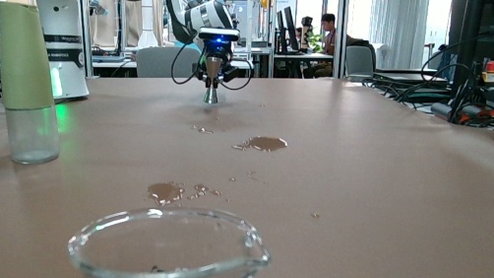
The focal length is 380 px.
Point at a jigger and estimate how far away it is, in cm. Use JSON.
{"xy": [215, 62], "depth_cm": 102.5}
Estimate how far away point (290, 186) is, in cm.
49.5
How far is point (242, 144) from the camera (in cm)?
68.6
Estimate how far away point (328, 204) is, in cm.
44.1
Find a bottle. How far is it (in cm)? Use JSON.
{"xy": [26, 81], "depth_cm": 54.3}
